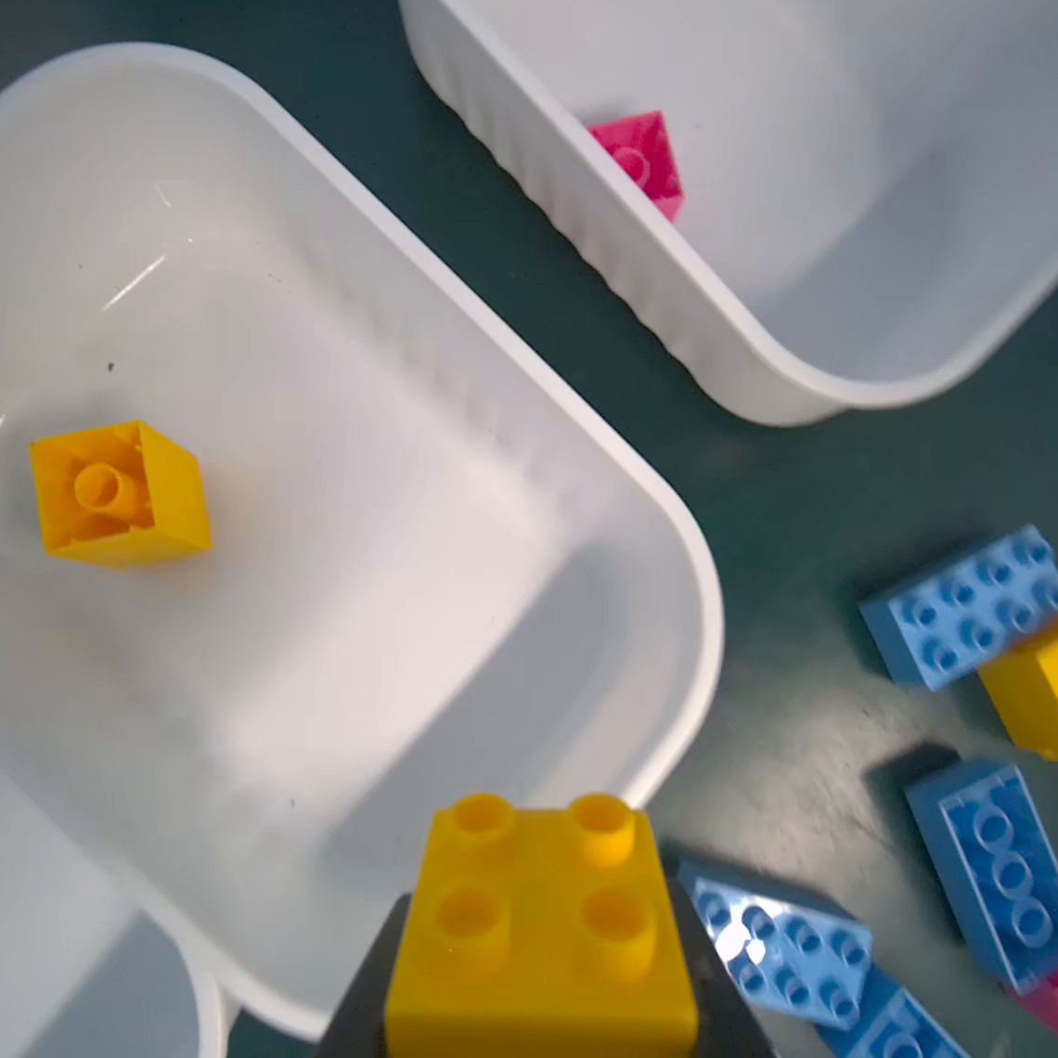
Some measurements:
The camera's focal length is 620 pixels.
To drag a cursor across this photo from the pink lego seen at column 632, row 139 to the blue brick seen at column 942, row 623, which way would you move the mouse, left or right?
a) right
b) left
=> a
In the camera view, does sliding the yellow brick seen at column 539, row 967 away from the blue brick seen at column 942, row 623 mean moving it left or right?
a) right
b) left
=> b
